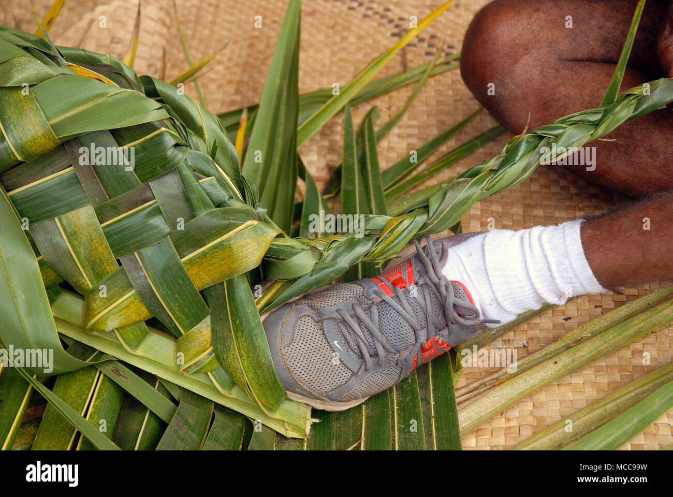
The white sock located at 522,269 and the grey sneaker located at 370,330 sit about 163 millimetres from each other.
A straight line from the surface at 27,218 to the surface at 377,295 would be 339 millimetres long.
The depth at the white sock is 735 millimetres.
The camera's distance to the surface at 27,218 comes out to 658 millimetres.
